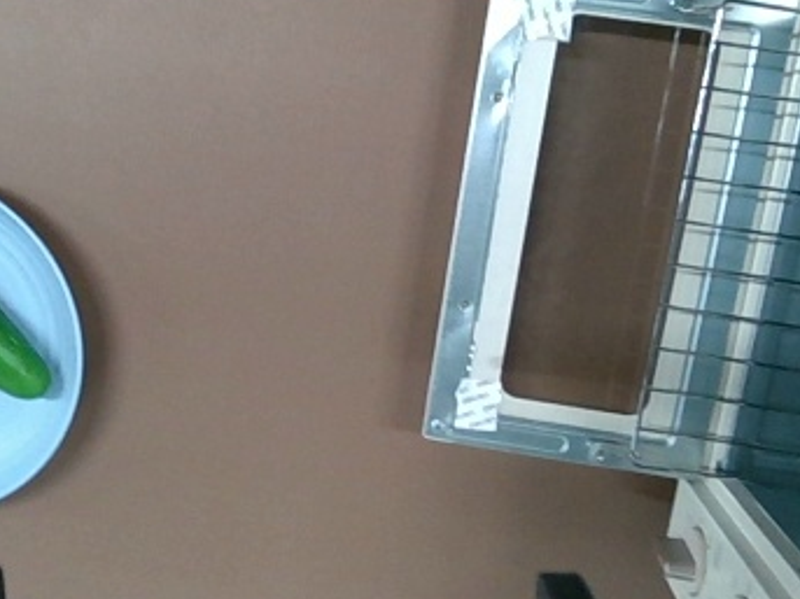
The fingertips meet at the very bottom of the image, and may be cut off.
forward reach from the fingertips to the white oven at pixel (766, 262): 14 in.
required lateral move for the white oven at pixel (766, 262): Right.
